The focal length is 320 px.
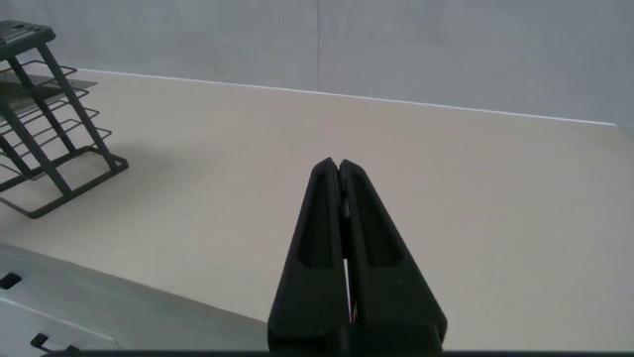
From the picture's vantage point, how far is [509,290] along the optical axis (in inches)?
12.66

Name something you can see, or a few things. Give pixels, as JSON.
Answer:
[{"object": "rack", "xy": [50, 129]}]

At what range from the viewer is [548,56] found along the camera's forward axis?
59.0 centimetres

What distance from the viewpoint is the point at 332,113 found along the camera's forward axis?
604mm

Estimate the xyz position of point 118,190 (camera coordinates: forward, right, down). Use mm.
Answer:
(469, -286, 19)

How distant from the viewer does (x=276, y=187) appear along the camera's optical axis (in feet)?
1.49

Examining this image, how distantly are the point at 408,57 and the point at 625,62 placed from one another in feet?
1.21

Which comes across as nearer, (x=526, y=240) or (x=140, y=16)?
(x=526, y=240)

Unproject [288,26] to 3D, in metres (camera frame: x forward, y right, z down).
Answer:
(0.712, -0.057, -0.336)

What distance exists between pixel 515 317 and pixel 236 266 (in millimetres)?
284

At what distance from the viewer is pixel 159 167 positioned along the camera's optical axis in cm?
50.7

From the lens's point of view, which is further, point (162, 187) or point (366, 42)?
point (366, 42)

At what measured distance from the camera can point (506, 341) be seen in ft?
0.93

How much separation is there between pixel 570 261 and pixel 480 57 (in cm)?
43.9

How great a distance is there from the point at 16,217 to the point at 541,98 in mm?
904

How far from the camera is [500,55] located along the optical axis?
2.020 ft

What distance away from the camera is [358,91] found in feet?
2.40

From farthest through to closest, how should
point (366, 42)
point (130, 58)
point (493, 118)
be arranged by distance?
point (130, 58) > point (366, 42) > point (493, 118)
